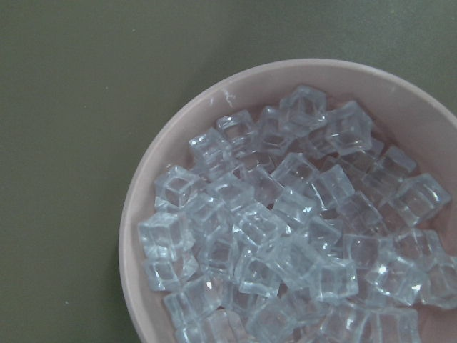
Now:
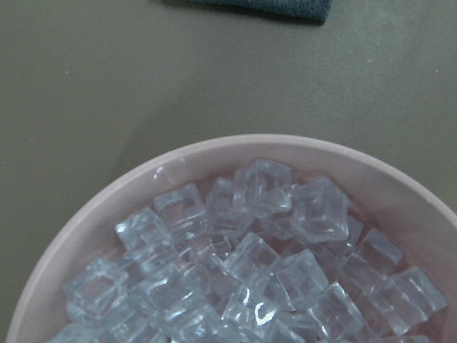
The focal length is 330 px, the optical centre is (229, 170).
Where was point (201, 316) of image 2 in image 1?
[255, 211]
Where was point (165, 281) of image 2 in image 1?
[226, 185]
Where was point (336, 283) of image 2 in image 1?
[361, 191]
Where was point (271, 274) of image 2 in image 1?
[307, 183]
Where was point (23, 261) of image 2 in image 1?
[101, 187]
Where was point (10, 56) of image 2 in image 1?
[83, 17]
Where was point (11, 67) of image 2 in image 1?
[84, 27]
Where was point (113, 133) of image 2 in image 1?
[171, 81]
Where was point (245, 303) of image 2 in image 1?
[287, 205]
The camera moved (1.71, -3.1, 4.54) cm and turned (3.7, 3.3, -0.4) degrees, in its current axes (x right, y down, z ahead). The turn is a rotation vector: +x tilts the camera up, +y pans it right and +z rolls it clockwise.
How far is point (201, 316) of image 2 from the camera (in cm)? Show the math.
In image 1: (255, 211)
Lens distortion: small
Corrected for the turn = (255, 211) rotated by (-3.7, -3.3, 0.4) degrees = (236, 233)
Shift in y = 233 − 316 = -83 px
Pixels from centre = 233 − 170 = 63 px
Depth = (focal length × move down − pixels from centre × move ahead) ÷ shift = (330 × (-3.1) − 63 × 4.54) ÷ (-83) = (-1023 − 286.02) ÷ (-83) = -1309.02 ÷ (-83) = 15.8 cm
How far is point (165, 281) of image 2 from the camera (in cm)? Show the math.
In image 1: (226, 185)
Lens distortion: small
Corrected for the turn = (226, 185) rotated by (-3.7, -3.3, 0.4) degrees = (207, 206)
Shift in y = 206 − 281 = -75 px
Pixels from centre = 206 − 170 = 36 px
Depth = (focal length × move down − pixels from centre × move ahead) ÷ shift = (330 × (-3.1) − 36 × 4.54) ÷ (-75) = (-1023 − 163.44) ÷ (-75) = -1186.44 ÷ (-75) = 15.8 cm
